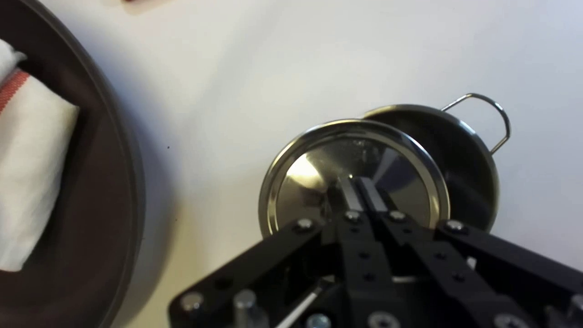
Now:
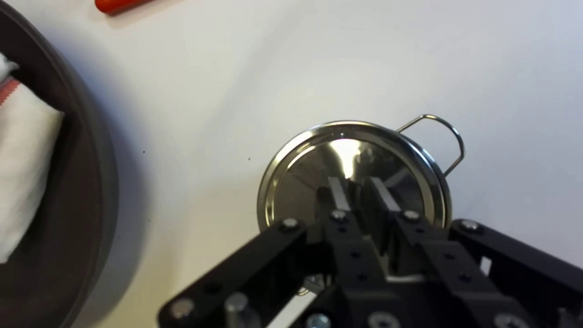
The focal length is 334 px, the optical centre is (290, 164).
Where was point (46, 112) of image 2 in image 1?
[61, 107]
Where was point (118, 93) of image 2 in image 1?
[137, 85]
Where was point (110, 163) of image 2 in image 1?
[139, 161]
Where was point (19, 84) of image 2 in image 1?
[28, 77]
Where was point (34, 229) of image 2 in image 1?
[47, 234]
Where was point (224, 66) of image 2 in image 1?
[256, 55]
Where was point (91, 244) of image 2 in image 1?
[112, 247]
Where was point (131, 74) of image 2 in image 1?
[152, 65]
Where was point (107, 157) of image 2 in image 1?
[136, 155]
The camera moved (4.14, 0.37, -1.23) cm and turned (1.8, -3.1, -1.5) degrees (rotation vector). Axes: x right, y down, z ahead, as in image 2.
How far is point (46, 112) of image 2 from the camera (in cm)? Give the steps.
In image 1: (61, 107)
Lens distortion: small
Corrected for the turn = (61, 107) rotated by (-1.8, 3.1, 1.5) degrees = (89, 114)
Parallax in x = 89 - 46 = 43 px
Pixels from centre = 89 - 290 = -201 px
Depth = (focal length * move right - pixels from centre * move ahead) / parallax = (334 * 4.14 - (-201) * (-1.23)) / 43 = (1382.76 - 247.23) / 43 = 1135.53 / 43 = 26.4 cm
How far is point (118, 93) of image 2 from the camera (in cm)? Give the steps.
In image 1: (137, 85)
Lens distortion: small
Corrected for the turn = (137, 85) rotated by (-1.8, 3.1, 1.5) degrees = (161, 94)
Parallax in x = 161 - 118 = 43 px
Pixels from centre = 161 - 290 = -129 px
Depth = (focal length * move right - pixels from centre * move ahead) / parallax = (334 * 4.14 - (-129) * (-1.23)) / 43 = (1382.76 - 158.67) / 43 = 1224.09 / 43 = 28.5 cm
